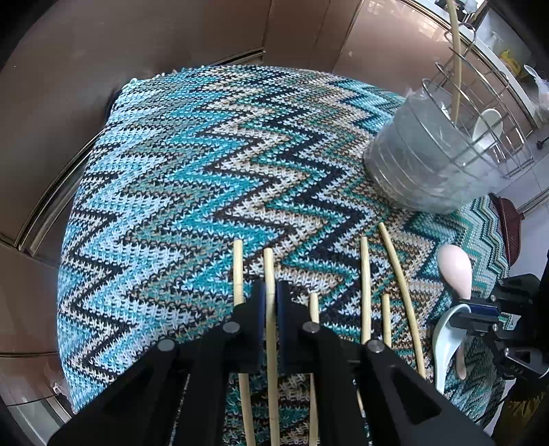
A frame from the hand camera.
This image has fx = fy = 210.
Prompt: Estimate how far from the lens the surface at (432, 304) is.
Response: about 137mm

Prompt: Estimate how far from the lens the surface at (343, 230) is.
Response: about 146mm

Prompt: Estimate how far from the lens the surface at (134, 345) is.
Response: about 96mm

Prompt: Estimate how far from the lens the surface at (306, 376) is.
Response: about 107mm

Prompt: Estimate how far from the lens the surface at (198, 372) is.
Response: about 53mm

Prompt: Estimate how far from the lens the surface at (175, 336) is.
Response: about 105mm

